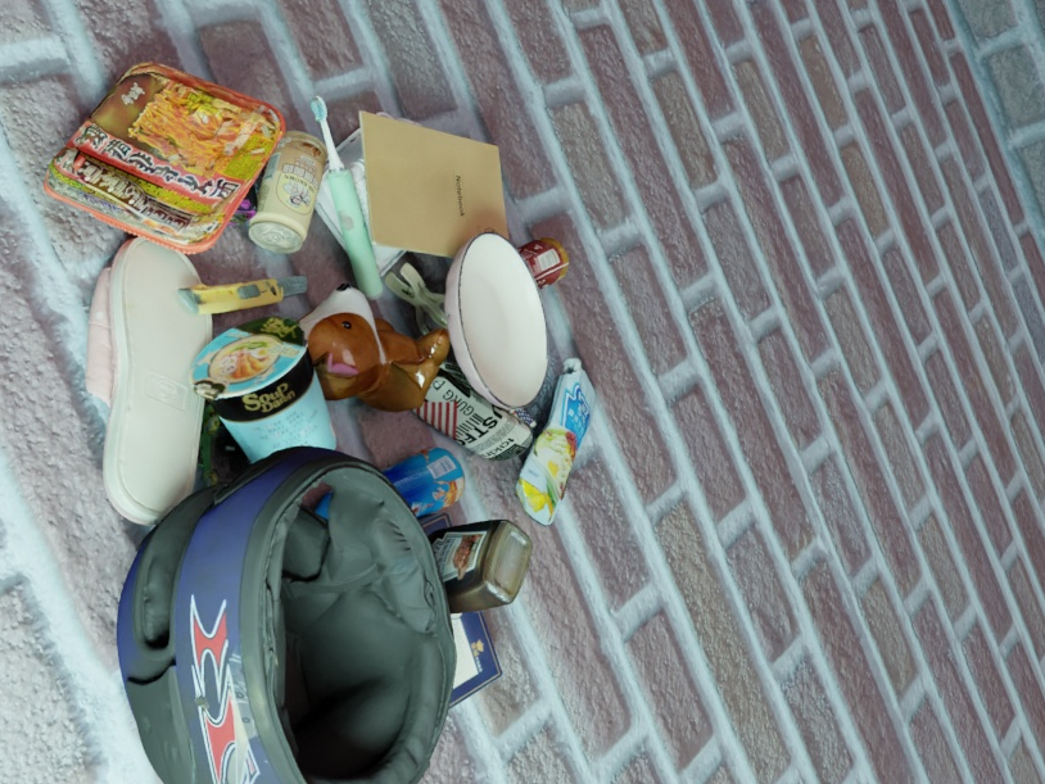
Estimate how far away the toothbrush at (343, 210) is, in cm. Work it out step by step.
Edge pixels: (319, 97), (371, 299)
True size parallel to the image plane ≈ 21.4 cm
Apparent size = √((371 - 319)² + (299 - 97)²) = 209 px
Focal length ≈ 1180 px
Distance = focal length · true size / apparent size = 1180 · 21.4 / 209 = 120.8 cm
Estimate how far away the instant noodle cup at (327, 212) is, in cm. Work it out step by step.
Edge pixels: (380, 113), (392, 266)
True size parallel to the image plane ≈ 16.7 cm
Apparent size = √((392 - 380)² + (266 - 113)²) = 153 px
Distance = focal length · true size / apparent size = 1180 · 16.7 / 153 = 128.8 cm
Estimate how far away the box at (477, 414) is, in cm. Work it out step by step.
Edge pixels: (434, 379), (524, 453)
True size parallel to the image plane ≈ 12.9 cm
Apparent size = √((524 - 434)² + (453 - 379)²) = 117 px
Distance = focal length · true size / apparent size = 1180 · 12.9 / 117 = 130.1 cm
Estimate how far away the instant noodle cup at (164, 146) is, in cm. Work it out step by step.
Edge pixels: (83, 120), (246, 197)
True size parallel to the image plane ≈ 16.2 cm
Apparent size = √((246 - 83)² + (197 - 120)²) = 180 px
Distance = focal length · true size / apparent size = 1180 · 16.2 / 180 = 106.2 cm
